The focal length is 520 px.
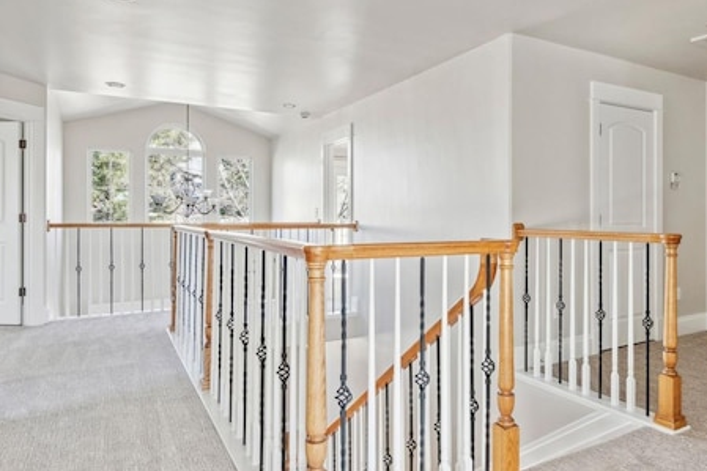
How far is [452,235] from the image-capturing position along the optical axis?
164 inches

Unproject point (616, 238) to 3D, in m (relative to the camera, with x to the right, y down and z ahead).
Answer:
(1.48, 0.02, 2.78)

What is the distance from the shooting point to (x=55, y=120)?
672cm

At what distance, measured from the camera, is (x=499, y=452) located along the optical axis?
6.66ft

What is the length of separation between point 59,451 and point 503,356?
206 centimetres

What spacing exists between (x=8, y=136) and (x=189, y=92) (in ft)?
5.50

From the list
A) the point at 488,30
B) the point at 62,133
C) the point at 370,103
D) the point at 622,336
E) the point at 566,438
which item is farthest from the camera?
the point at 62,133

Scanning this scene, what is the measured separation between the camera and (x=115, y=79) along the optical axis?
16.1ft

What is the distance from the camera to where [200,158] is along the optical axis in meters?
8.88

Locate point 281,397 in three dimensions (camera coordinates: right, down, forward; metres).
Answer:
(-0.27, 0.63, 2.09)

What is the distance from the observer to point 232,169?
30.0 ft

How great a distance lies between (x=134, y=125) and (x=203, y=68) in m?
4.51

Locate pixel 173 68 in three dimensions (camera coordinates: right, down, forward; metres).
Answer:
(-1.51, -1.43, 4.52)

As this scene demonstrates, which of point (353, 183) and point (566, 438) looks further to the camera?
point (353, 183)

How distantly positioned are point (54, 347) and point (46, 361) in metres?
0.45

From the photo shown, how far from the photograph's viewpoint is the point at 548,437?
304cm

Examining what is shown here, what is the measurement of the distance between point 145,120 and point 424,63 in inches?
229

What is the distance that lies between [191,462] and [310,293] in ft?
4.09

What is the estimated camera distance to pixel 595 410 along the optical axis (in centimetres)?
301

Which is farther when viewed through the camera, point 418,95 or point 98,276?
point 98,276

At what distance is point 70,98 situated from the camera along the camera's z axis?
699 centimetres

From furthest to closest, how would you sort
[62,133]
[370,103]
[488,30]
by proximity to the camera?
[62,133], [370,103], [488,30]

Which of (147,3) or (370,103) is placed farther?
(370,103)
